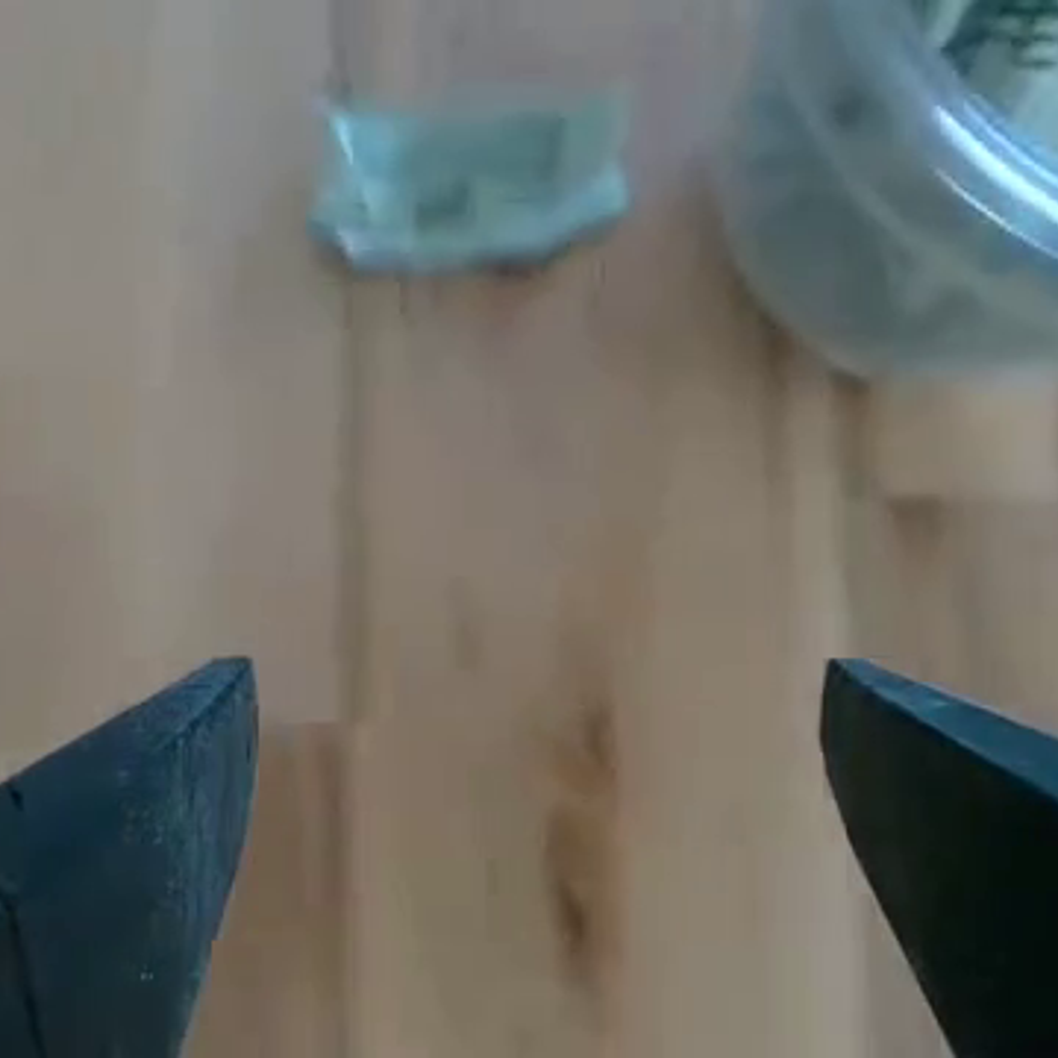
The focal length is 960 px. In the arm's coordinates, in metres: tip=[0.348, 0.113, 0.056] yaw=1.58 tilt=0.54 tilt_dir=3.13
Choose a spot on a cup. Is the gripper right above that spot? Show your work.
Cup: at (1035, 177)
Spot straight below the gripper: (517, 703)
Offset right in the picture ≈ 0.056 m
Offset up in the picture ≈ 0.059 m
Picture right, in the arm's axes = (cos(yaw), sin(yaw)) = (cos(1.58), sin(1.58)) = (-0.009, 1.000)
Picture up, in the arm's axes = (-sin(yaw), cos(yaw)) = (-1.000, -0.009)
Move = offset right × picture right + offset up × picture up = 0.056 × (-0.009, 1.000) + 0.059 × (-1.000, -0.009) = (-0.060, 0.055) m
New position = tip + move = (0.348, 0.113) + (-0.060, 0.055) = (0.288, 0.168) m
Distance to move = √((-0.060)² + 0.055²) = 0.081 m
Lined up (within 0.02 m)? 0.081 ≥ 0.02, so no
